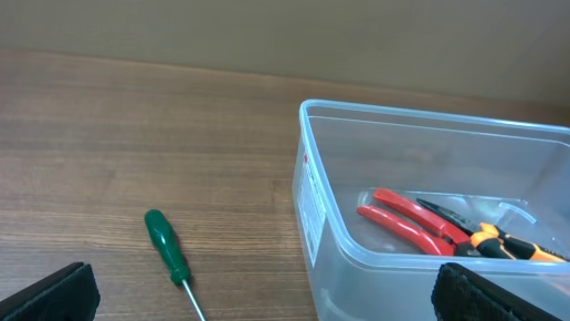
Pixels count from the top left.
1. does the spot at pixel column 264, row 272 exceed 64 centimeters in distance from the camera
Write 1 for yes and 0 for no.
0
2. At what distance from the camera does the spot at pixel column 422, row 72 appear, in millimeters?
About 656 millimeters.
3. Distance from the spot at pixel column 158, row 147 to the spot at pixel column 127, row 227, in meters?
~0.118 meters
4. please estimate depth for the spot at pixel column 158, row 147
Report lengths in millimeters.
Maybe 393 millimeters.
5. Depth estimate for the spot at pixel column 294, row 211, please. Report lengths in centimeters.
Around 35.3 centimeters.
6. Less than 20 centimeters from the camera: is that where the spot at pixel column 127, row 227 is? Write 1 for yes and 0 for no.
0
